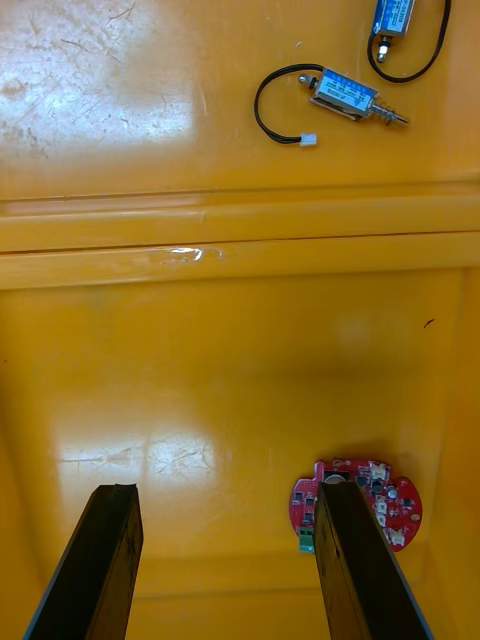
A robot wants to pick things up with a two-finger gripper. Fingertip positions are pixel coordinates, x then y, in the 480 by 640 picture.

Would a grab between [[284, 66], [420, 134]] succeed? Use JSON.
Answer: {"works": true}

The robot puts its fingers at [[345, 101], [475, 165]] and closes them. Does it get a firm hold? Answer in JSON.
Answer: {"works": false, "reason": "finger_hits_object"}

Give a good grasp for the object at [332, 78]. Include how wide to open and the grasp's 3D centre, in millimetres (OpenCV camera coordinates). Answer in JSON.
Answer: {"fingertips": [[338, 137], [368, 68]], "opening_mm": 36, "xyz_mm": [64, -108, 204]}

